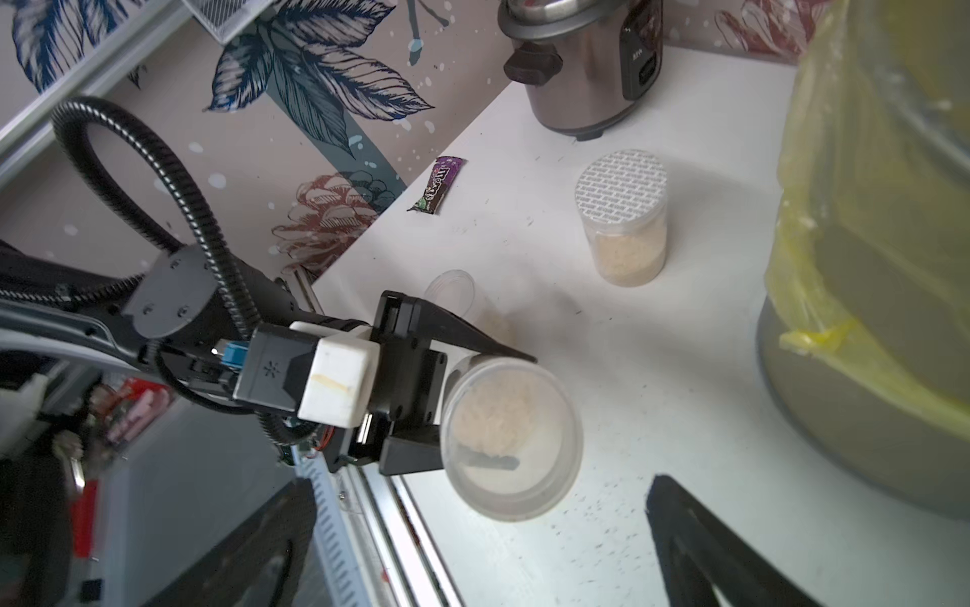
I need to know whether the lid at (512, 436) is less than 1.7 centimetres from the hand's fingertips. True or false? False
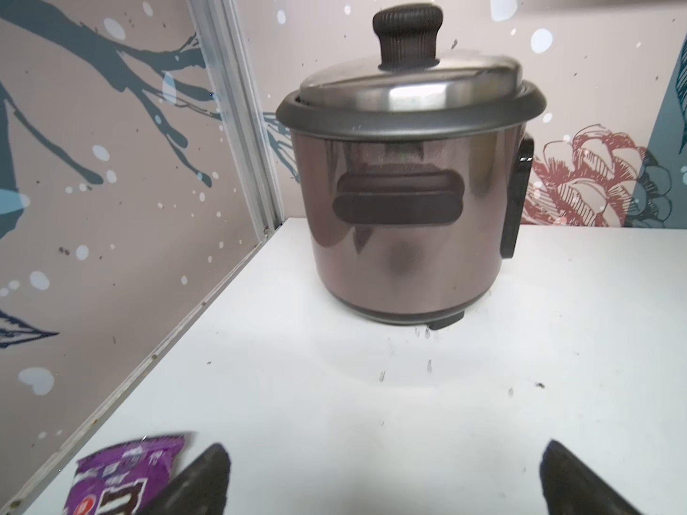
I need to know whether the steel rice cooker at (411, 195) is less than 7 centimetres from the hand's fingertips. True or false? False
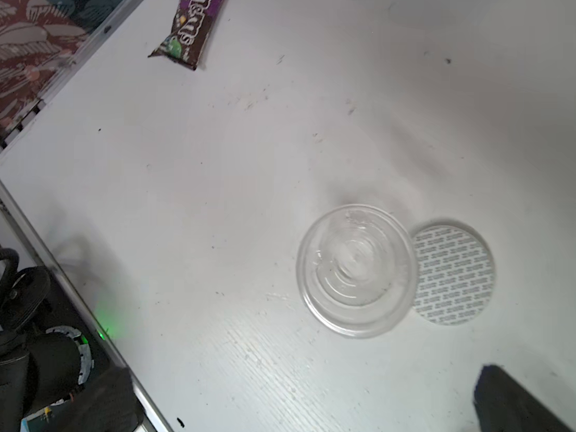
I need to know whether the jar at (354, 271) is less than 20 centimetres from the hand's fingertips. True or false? False
